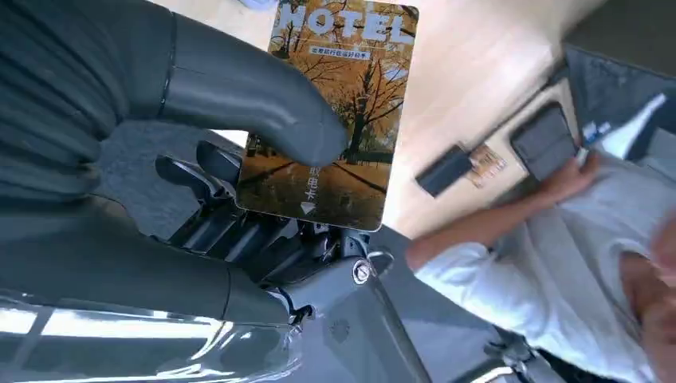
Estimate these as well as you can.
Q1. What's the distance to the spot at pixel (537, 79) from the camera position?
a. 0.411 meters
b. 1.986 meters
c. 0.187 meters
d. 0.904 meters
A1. a

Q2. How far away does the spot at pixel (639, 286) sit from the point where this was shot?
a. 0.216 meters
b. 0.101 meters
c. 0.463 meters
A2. c

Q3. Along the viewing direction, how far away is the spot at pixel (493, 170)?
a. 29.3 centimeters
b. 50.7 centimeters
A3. b

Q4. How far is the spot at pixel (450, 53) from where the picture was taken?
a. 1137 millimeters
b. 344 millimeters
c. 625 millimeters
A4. b

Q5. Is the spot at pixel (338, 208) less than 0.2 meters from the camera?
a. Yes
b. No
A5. a

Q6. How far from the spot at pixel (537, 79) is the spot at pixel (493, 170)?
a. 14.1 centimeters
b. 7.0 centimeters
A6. a

